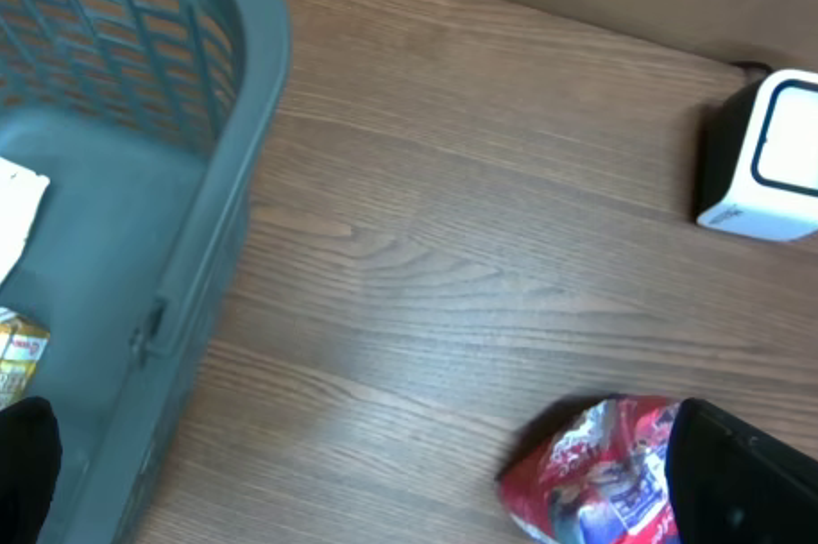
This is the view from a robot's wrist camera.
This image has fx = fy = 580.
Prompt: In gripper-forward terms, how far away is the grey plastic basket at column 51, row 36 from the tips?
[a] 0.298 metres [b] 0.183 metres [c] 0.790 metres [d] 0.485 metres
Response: a

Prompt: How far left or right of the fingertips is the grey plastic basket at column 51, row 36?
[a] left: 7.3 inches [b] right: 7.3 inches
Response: a

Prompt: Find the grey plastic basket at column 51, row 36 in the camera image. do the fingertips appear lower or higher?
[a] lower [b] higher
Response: a

